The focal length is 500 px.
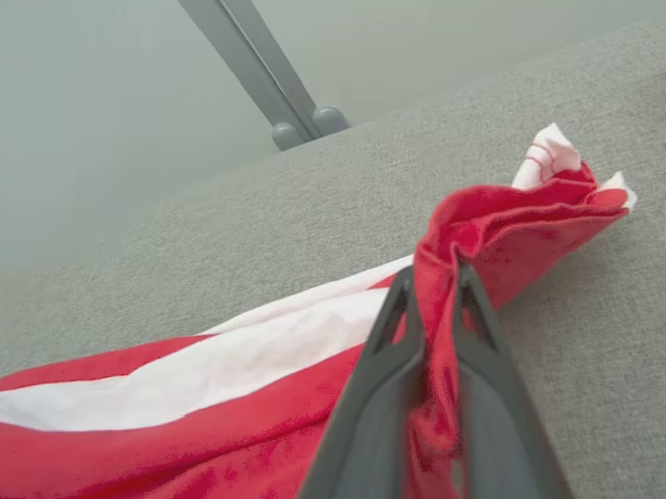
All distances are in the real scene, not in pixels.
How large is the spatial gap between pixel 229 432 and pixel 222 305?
10.4 centimetres

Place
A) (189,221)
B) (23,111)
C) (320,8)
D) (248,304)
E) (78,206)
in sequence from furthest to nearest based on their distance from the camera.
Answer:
(78,206) > (23,111) > (320,8) > (189,221) > (248,304)

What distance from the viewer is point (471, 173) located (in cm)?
25.2

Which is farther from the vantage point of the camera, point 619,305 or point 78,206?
point 78,206

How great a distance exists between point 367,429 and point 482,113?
0.26 m

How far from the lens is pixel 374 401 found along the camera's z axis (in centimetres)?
7.4

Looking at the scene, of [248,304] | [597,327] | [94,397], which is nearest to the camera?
[597,327]

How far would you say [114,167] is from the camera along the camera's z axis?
80.9 cm

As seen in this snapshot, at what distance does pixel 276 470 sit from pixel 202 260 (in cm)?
17.4

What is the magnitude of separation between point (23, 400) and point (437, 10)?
55.5 centimetres

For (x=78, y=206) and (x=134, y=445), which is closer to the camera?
(x=134, y=445)

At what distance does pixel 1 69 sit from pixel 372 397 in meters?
0.81

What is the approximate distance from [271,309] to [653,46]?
25.9cm

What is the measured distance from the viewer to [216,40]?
2.112ft

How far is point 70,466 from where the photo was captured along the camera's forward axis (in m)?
0.19

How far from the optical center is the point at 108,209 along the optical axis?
868mm

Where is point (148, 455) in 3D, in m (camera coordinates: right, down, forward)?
(-0.062, 0.071, 0.184)

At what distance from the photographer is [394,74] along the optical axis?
2.112 feet

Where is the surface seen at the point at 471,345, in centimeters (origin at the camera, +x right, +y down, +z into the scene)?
(2.3, 1.6, 7.9)

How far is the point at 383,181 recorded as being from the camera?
28.6 cm

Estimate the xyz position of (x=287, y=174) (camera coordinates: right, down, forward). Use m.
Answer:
(-0.030, -0.053, 0.360)

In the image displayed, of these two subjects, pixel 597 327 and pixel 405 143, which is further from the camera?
pixel 405 143

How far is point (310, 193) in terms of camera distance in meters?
0.32
